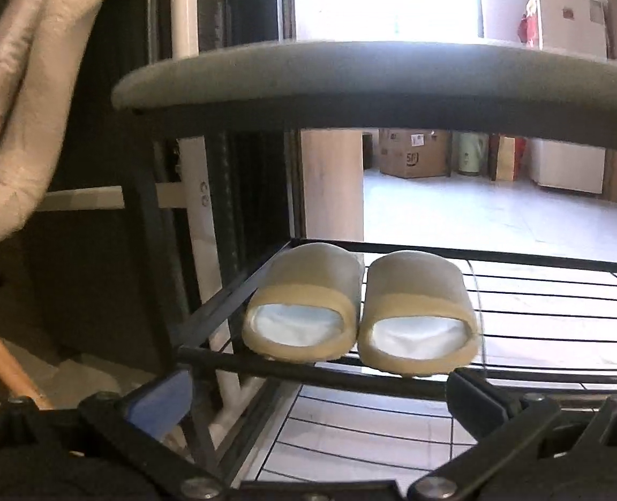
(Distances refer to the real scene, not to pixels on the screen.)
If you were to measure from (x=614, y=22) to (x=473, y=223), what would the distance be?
176.3 centimetres

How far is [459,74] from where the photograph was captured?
18.5 centimetres

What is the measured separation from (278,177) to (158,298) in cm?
31.0

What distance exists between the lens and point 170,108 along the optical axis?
0.25 meters

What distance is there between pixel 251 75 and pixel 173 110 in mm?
66

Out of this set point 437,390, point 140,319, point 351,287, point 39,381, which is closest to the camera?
point 437,390

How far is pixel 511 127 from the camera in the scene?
0.20 meters

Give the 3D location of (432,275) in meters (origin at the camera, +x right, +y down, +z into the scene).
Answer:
(0.110, 0.021, 0.344)

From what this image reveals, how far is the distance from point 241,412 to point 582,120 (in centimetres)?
53.4

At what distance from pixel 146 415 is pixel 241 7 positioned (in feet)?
1.87

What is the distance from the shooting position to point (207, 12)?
447 millimetres

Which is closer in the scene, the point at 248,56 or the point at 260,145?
the point at 248,56

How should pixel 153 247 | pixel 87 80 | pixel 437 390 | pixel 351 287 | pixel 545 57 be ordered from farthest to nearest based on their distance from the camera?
pixel 87 80 → pixel 351 287 → pixel 153 247 → pixel 437 390 → pixel 545 57

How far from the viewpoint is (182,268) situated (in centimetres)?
48.3

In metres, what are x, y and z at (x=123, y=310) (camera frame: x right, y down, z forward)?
(-0.298, 0.092, 0.591)

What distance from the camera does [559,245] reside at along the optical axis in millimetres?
1378

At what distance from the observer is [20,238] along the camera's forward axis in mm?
625

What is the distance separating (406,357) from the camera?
29.2cm

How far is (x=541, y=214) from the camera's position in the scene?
1801mm

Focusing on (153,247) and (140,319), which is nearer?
(153,247)

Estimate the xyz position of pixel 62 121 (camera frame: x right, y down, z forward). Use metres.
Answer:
(-0.237, -0.129, 0.320)

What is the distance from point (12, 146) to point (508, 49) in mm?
409

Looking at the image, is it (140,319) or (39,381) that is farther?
(39,381)
